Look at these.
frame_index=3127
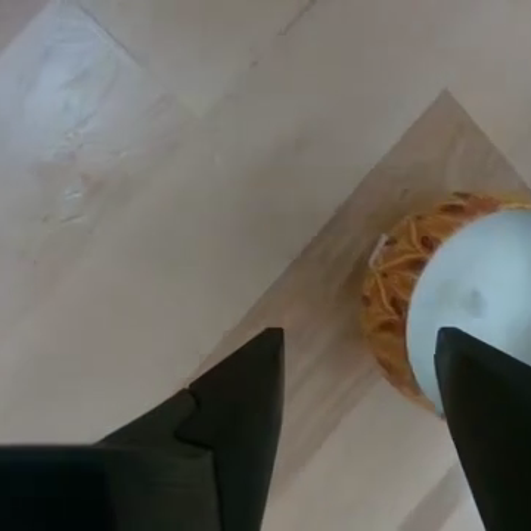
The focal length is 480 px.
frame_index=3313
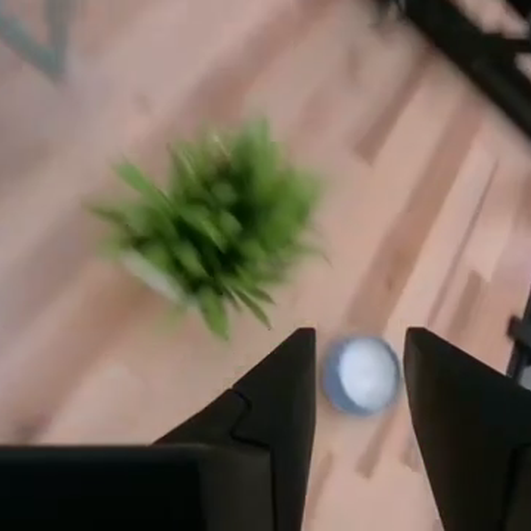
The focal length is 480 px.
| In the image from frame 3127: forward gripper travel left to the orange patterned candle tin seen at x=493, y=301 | 16 mm |
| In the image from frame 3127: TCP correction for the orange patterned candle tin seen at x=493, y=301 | right by 34 mm, up by 6 mm |
